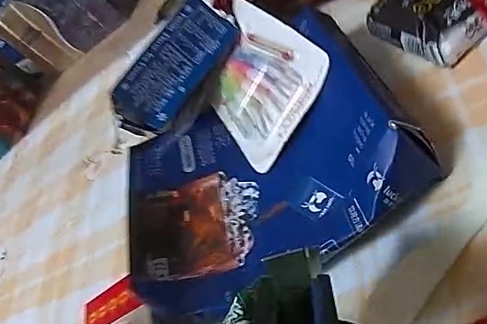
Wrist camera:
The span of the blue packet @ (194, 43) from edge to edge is 4 cm.
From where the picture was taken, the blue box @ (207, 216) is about 24 cm away.
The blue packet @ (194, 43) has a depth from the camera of 28 cm.
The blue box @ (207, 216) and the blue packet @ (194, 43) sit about 11 cm from each other.
